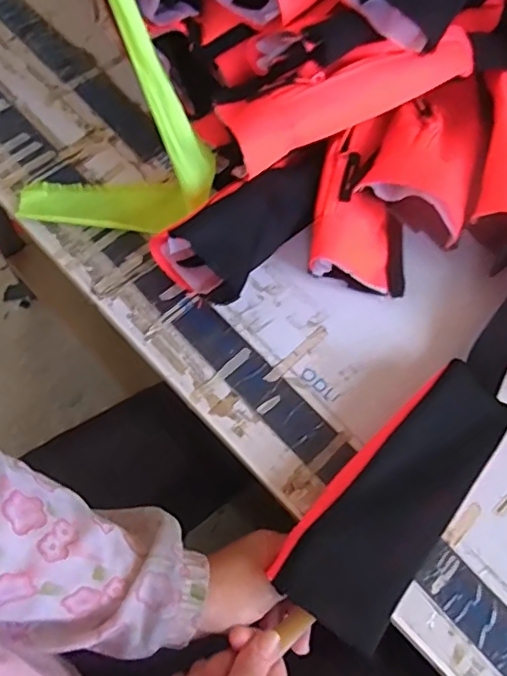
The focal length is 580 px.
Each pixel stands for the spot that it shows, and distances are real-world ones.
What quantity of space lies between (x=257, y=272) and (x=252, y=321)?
0.049 metres

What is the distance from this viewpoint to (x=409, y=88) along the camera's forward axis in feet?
1.591

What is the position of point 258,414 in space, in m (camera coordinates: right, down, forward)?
(0.005, 0.065, 0.487)

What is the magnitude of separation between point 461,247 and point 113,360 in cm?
86.4

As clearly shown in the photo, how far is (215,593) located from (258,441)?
4.96 inches

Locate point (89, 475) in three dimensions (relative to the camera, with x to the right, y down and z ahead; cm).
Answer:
(-13.4, 11.3, 47.7)

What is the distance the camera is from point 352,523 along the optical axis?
41.0 cm

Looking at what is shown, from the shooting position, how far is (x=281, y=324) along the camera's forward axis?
522 millimetres

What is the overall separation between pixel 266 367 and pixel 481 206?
0.224 metres

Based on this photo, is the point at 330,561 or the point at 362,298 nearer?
the point at 330,561

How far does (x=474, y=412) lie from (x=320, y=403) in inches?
4.90

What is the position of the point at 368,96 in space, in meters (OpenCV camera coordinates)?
(0.094, -0.197, 0.476)

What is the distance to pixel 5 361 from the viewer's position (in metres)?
1.254

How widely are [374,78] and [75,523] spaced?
0.406m

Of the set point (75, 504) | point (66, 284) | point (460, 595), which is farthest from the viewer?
point (66, 284)

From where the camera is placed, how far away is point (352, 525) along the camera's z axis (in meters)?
0.410

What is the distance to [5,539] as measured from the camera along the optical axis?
33.9 cm

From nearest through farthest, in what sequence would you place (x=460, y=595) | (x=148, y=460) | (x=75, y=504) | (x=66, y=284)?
(x=75, y=504) < (x=460, y=595) < (x=148, y=460) < (x=66, y=284)

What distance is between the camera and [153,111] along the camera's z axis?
46.3 cm

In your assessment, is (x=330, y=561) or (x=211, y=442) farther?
(x=211, y=442)

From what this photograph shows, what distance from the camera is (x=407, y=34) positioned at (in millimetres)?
447

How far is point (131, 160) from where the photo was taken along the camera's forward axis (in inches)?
23.07
